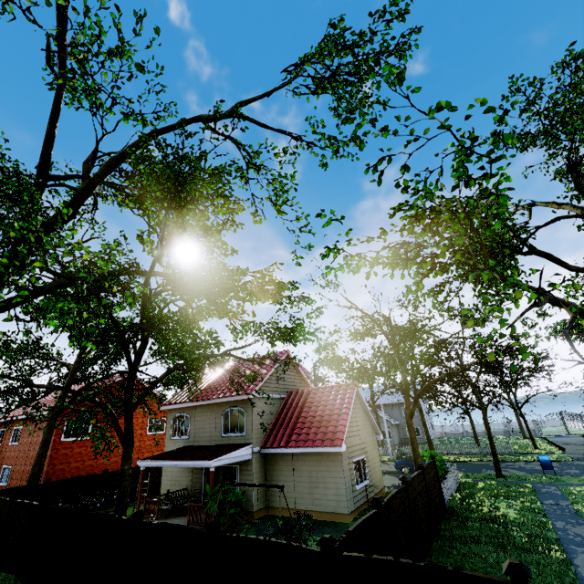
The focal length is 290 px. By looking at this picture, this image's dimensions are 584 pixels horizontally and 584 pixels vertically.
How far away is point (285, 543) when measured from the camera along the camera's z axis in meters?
5.93

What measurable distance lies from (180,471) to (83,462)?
10.0 metres

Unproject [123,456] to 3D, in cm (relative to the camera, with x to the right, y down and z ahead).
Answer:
(-670, 656, 1162)

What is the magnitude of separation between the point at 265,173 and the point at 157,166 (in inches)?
369

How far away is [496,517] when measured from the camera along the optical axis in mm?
12984

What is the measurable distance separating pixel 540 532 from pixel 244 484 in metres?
12.0

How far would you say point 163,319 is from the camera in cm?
1131

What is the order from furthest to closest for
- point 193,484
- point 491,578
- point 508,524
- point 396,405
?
point 396,405, point 193,484, point 508,524, point 491,578

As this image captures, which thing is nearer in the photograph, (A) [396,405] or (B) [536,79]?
(B) [536,79]

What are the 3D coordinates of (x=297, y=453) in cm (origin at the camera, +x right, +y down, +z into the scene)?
(28, 907, 1644)

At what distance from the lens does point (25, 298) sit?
870 centimetres

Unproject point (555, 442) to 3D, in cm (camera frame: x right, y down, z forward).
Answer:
(3468, 1978, 3847)

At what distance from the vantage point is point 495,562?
31.2 feet

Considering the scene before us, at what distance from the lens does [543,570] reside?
8930 millimetres

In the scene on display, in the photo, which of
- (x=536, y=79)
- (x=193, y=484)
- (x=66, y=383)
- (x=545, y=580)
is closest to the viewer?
(x=536, y=79)

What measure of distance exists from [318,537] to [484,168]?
14845 mm

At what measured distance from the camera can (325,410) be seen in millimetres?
17734

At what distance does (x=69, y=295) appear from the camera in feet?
30.2

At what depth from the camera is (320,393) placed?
19.3m

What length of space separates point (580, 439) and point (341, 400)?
143 feet

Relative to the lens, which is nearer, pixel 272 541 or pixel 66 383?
pixel 272 541

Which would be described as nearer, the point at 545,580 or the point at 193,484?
the point at 545,580

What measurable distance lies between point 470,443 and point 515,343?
49129mm
